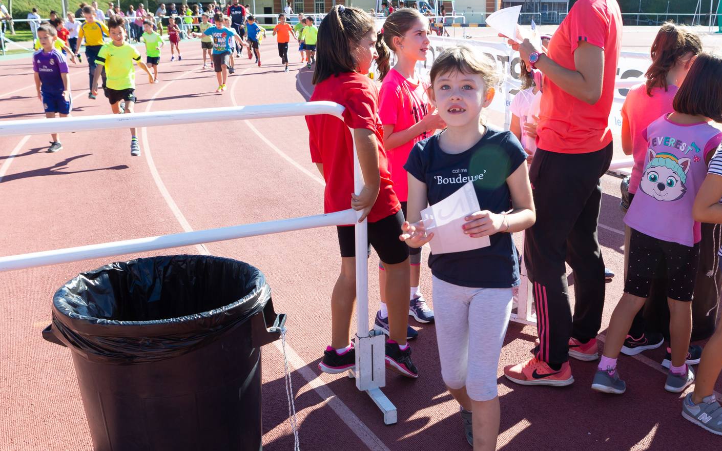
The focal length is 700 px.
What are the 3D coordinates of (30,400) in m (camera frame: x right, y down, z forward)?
(-1.77, 0.95, 3.95)

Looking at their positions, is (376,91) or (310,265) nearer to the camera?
(376,91)

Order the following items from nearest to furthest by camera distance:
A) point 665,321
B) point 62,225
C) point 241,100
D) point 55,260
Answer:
point 55,260, point 665,321, point 62,225, point 241,100

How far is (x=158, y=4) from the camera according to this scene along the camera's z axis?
60.6 m

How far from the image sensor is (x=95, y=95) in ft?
55.3

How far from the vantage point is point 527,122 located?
4301 millimetres

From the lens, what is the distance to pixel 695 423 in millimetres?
3366

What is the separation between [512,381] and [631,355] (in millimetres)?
897

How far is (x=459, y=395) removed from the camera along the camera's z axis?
3.10m

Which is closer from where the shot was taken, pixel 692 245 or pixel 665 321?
pixel 692 245

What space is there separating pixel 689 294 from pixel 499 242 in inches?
55.0

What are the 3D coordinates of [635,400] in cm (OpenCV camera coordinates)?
(150, 96, 365)

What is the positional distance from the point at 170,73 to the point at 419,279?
20.5 m

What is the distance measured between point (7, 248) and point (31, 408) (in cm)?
350

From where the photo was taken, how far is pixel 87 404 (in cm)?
268

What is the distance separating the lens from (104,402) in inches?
103

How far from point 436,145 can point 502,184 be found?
1.09 feet

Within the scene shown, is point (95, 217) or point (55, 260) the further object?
point (95, 217)

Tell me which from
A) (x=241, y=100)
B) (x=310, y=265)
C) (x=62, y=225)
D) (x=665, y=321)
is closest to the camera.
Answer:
(x=665, y=321)

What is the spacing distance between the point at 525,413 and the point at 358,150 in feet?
5.29

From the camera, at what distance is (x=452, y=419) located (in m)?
3.56

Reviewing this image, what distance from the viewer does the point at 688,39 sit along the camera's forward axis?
3907mm

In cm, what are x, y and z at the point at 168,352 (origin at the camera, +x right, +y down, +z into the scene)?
(-65, 44, 247)
